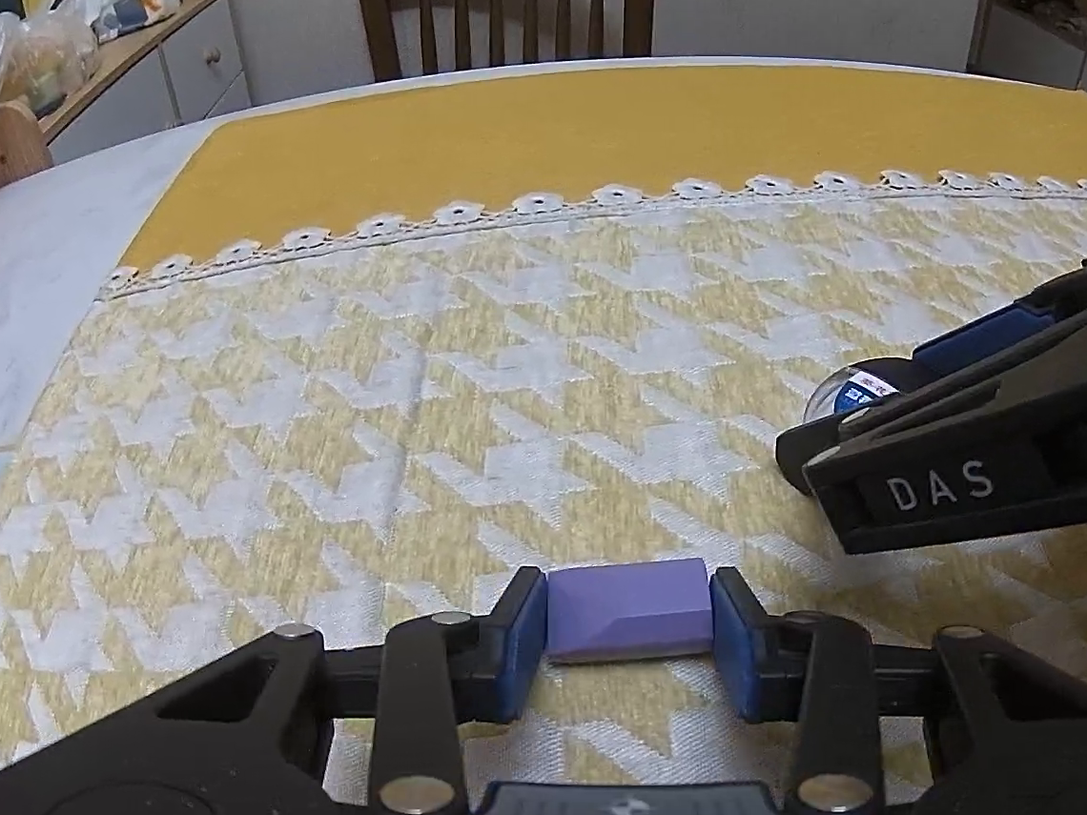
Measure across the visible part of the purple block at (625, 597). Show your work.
True size ~ 2.1 cm
Endpoints: (623, 564), (631, 658)
Size in pixels = sqrt((631 - 623)**2 + (658 - 564)**2) = 94 px
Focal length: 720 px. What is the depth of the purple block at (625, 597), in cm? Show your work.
Depth = focal length * true size / size in pixels = 720 * 2.1 / 94 = 16.1 cm
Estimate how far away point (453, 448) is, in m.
0.205
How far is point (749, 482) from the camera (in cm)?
19.7
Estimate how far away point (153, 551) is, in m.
0.175
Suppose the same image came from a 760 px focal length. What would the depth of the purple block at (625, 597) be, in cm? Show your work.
Depth = focal length * true size / size in pixels = 760 * 2.1 / 94 = 17.0 cm
